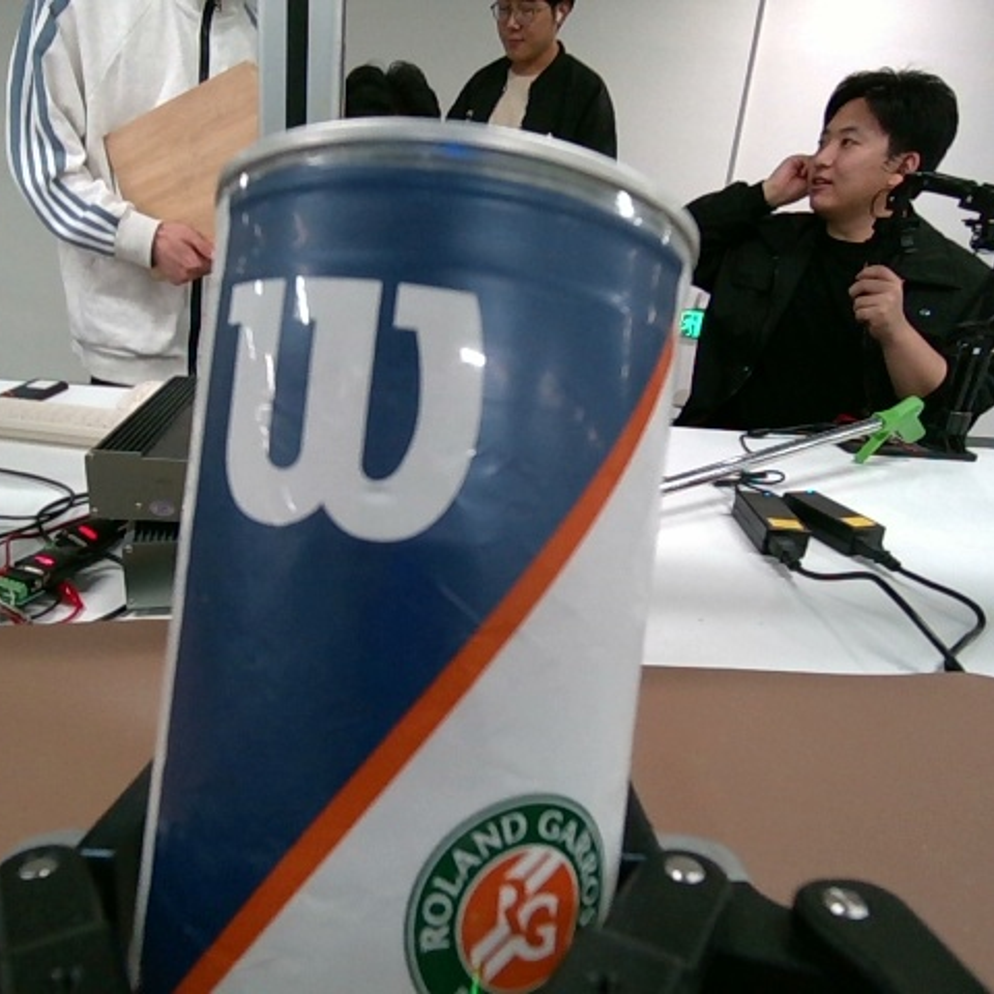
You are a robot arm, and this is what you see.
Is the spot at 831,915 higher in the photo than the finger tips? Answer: No.
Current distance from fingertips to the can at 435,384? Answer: Close to 4.1 inches.
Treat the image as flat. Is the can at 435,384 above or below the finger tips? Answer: The can at 435,384 appears above the finger tips in the image.
